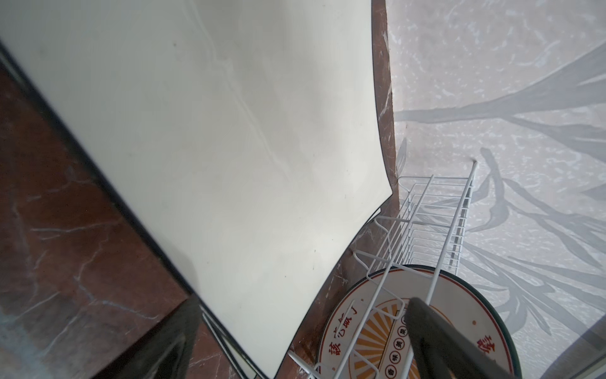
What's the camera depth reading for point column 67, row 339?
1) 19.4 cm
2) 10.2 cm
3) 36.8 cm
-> 2
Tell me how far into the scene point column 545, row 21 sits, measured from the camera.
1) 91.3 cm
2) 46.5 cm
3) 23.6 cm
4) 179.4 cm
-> 3
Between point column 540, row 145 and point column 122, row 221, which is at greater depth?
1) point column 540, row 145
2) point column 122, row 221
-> 1
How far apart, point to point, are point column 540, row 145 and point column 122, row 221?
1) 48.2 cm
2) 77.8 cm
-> 1
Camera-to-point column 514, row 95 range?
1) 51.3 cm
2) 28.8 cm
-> 2
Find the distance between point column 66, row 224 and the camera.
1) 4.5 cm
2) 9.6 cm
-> 2
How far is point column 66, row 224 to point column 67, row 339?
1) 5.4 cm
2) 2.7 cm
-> 1
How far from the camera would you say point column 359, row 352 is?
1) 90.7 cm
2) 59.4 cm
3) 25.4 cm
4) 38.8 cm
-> 3
